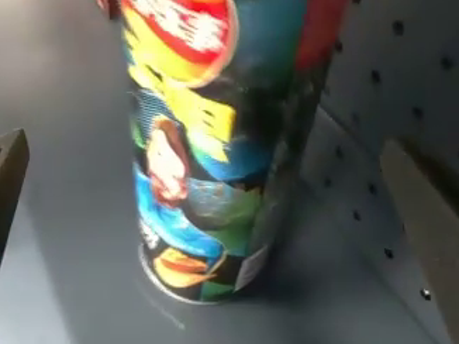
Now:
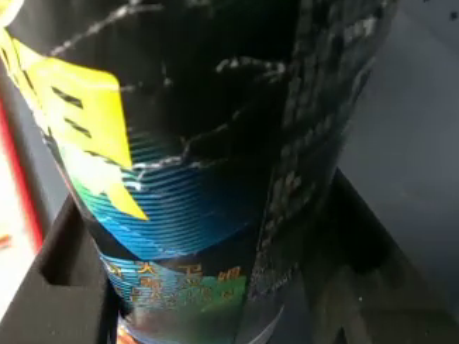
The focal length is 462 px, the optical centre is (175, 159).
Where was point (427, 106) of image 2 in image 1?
hidden
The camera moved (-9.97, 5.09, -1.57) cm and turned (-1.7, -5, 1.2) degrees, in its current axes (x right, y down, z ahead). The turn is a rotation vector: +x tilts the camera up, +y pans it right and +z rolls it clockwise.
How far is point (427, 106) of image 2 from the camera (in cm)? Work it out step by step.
Same point in image 1: hidden, so can't triangulate
Depth by eye ≈ 29.1 cm
